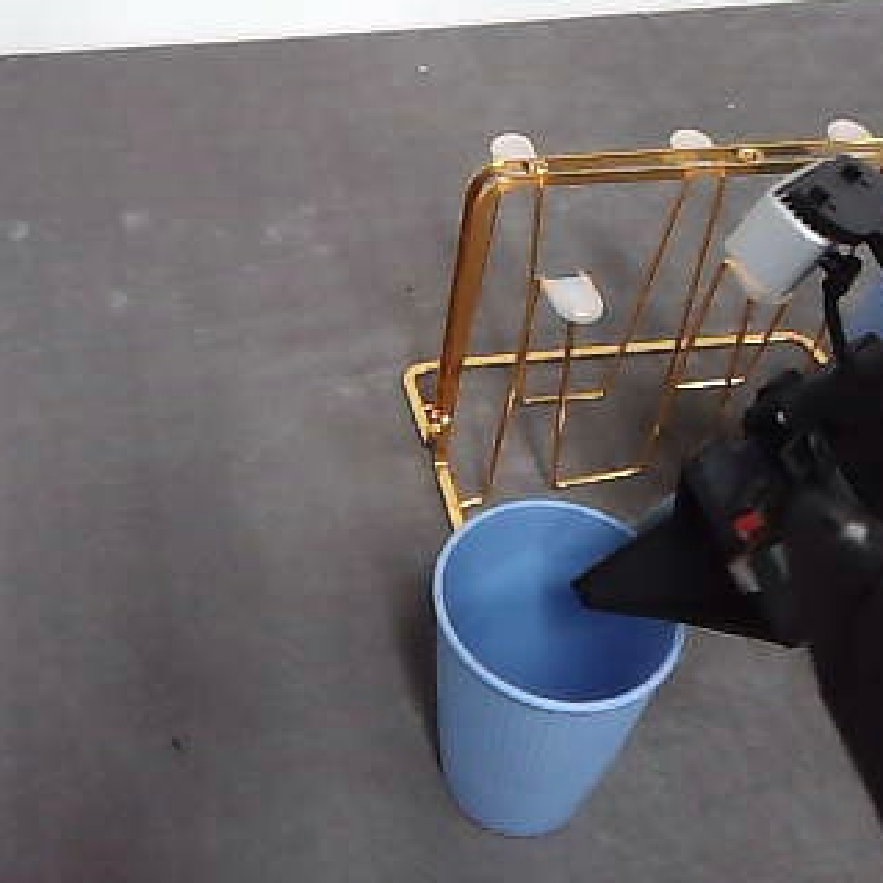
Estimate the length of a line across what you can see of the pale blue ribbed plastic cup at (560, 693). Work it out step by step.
True size ≈ 11.4 cm
Opposite edges: (553, 501), (566, 819)
Apparent size = √((566 − 553)² + (819 − 501)²) = 318 px
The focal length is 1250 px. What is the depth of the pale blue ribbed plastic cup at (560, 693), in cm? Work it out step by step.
Distance from the camera = focal length × true size ÷ apparent size = 1250 × 11.4 ÷ 318 = 44.8 cm
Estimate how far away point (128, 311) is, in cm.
67.3
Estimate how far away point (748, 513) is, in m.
0.386
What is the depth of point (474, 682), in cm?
39.6
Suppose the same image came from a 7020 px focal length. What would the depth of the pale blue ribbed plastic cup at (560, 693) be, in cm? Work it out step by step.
Distance from the camera = focal length × true size ÷ apparent size = 7020 × 11.4 ÷ 318 = 251.7 cm
